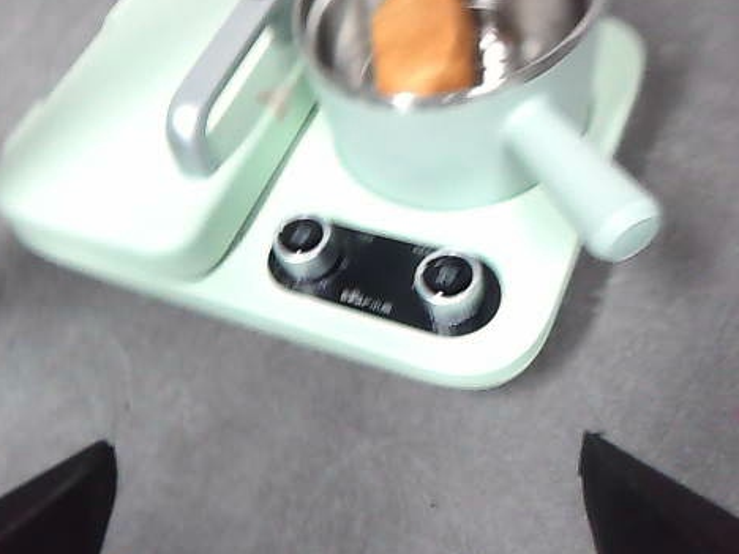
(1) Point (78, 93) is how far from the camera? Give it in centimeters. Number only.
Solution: 47.4
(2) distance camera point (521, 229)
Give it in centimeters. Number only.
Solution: 38.4
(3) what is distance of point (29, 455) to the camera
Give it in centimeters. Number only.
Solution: 43.4
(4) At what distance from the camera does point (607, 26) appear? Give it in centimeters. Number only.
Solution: 44.7
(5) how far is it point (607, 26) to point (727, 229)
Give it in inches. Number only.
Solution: 5.6
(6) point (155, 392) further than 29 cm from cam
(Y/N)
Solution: Y
